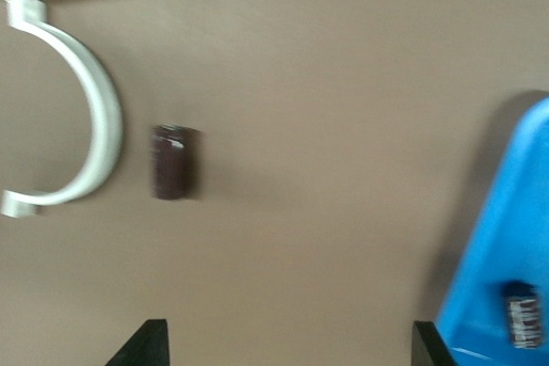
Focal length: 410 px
How far left or right of the fingertips is the dark electrolytic capacitor at (x=521, y=299)? Report lengths in m. 0.175 m to the right
Looking down the gripper's axis, how far ahead of the tips is the dark electrolytic capacitor at (x=521, y=299)? Report lengths in m. approximately 0.162 m
